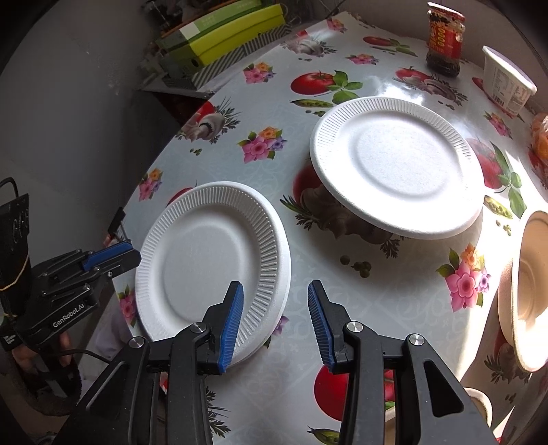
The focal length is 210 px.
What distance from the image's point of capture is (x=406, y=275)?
0.443ft

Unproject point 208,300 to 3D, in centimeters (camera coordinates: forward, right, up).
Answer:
(17.1, -5.6, -5.9)

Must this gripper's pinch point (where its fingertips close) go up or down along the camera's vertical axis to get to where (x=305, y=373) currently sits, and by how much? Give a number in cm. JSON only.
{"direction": "down", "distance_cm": 7.0}

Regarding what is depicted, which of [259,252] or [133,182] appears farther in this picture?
[133,182]

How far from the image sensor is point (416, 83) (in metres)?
0.19

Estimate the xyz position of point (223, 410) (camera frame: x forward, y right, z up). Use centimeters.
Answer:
(13.6, -4.5, -16.1)

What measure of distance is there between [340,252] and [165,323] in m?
0.17

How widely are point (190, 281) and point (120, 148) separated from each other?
1.02 m

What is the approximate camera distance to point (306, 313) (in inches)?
5.91

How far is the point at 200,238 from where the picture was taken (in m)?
0.19

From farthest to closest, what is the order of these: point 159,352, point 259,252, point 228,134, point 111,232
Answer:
point 111,232 → point 228,134 → point 259,252 → point 159,352

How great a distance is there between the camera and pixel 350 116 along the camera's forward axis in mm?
188

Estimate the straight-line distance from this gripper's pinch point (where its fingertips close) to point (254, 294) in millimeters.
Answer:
27

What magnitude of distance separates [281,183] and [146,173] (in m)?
0.23

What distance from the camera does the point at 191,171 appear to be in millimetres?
250

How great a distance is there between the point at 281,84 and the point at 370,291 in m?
0.30

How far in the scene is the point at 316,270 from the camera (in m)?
0.16

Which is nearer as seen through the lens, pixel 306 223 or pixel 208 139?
pixel 306 223

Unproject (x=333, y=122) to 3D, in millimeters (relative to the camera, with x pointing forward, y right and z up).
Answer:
(187, 60, 111)

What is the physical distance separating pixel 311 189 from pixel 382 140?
0.294ft

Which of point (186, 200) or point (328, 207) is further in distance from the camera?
point (186, 200)

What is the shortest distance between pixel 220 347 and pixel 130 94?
111.1 cm

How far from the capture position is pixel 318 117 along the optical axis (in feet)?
0.71

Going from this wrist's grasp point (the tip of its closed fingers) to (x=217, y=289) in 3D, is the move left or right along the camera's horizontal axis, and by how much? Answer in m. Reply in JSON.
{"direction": "left", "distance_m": 0.049}

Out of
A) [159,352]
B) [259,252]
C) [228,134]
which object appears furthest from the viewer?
[228,134]

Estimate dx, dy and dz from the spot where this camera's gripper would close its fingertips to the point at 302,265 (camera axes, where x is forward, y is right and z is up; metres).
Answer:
(0.035, 0.022, 0.011)

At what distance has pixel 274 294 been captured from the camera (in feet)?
0.45
